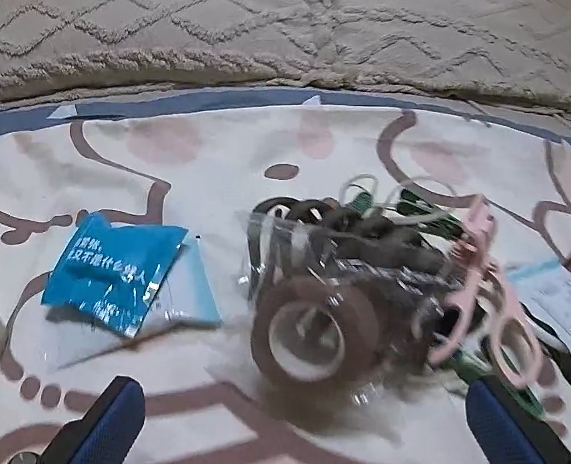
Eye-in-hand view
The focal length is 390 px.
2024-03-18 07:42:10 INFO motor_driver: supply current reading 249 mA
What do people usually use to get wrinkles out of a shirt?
A clothes iron
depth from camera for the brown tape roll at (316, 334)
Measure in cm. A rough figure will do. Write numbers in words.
fourteen centimetres
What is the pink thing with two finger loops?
A pair of scissors
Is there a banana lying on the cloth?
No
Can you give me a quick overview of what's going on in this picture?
A few small items are lying on a white cloth with brown patterns, with a cream textured fabric behind it. On the left are a blue packet and a paler one, and nearer the middle is a clear plastic bag with a brown ring-shaped roll beside dark coils and pink scissors. Two dark blue gripper fingertips show at the bottom corners.
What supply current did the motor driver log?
The motor driver logged a supply current of 249 mA.
